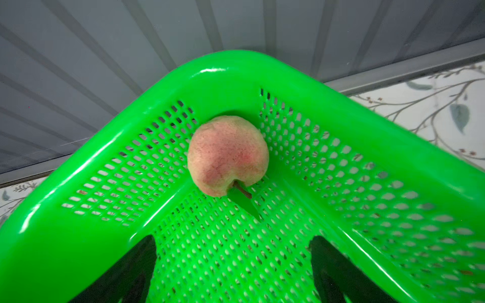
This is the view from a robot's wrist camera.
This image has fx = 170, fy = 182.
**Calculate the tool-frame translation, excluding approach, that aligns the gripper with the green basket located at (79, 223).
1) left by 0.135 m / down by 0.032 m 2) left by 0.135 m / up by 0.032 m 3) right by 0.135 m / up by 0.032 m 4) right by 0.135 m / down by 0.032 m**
1) left by 0.135 m / down by 0.032 m

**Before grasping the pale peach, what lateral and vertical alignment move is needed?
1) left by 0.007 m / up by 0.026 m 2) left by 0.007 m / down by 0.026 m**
1) left by 0.007 m / up by 0.026 m

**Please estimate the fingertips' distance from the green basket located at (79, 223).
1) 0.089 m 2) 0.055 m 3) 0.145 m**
3) 0.145 m

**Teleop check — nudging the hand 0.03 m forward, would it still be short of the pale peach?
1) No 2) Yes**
2) Yes

